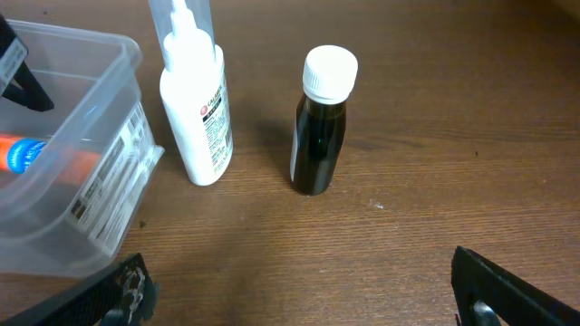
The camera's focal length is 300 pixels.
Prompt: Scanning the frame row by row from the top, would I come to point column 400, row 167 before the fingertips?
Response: Yes.

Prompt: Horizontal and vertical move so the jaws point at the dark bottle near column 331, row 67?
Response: Move the gripper 0.9 in right and 2.0 in up.

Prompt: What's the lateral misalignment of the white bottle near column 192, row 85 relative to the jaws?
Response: Roughly 2.2 in left.

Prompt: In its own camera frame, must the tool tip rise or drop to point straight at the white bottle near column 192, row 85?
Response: Up, in the image.

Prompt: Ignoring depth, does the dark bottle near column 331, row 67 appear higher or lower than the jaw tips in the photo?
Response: The dark bottle near column 331, row 67 is higher in the photo.

